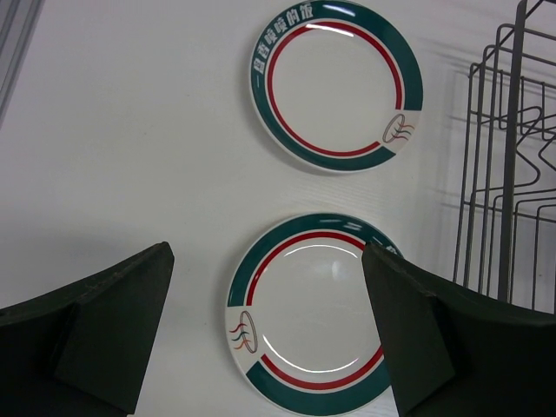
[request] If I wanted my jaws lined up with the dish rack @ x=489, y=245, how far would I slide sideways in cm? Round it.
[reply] 25 cm right
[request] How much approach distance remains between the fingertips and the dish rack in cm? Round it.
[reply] about 14 cm
